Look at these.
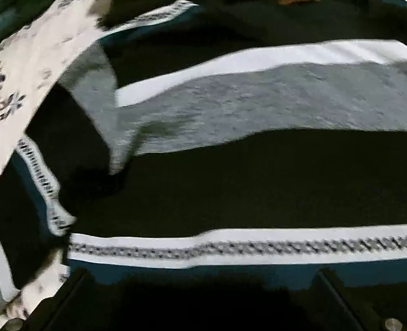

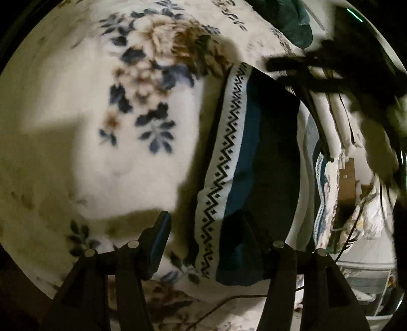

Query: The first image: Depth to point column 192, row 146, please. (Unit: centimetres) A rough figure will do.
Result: 20 centimeters
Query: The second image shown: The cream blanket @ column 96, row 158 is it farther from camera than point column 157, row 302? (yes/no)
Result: no
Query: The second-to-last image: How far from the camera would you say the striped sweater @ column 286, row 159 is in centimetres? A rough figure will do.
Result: 17 centimeters
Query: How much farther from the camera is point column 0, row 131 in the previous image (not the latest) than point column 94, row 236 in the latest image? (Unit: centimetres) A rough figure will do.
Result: 22 centimeters
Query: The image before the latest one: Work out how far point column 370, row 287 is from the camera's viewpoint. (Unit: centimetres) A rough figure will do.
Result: 13 centimeters
